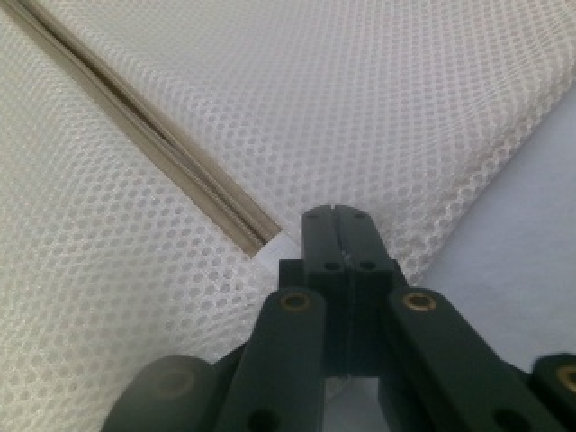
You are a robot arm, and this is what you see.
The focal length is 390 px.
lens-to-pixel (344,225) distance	0.09 metres
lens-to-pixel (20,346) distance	0.09 metres
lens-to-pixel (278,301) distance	0.07 metres
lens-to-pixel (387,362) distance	0.07 metres
